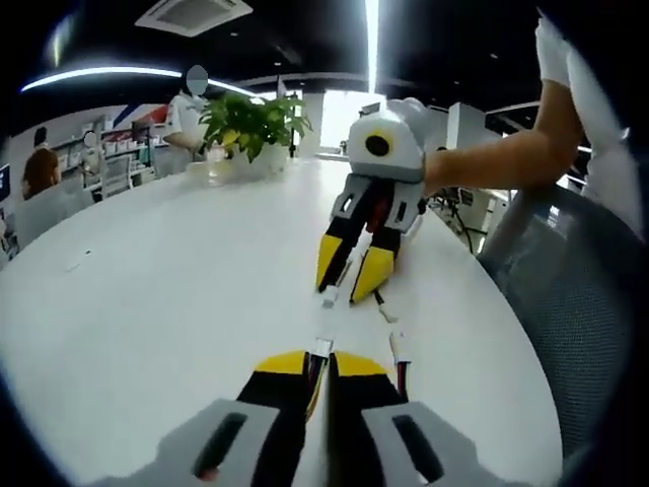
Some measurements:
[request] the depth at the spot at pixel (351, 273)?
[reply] 21.6 cm
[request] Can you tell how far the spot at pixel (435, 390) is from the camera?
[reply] 10.1 cm
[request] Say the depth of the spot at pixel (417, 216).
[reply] 18.5 cm
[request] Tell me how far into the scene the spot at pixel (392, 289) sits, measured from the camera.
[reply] 19.5 cm
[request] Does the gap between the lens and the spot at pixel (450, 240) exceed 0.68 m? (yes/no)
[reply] no
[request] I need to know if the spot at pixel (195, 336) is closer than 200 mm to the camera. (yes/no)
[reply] yes
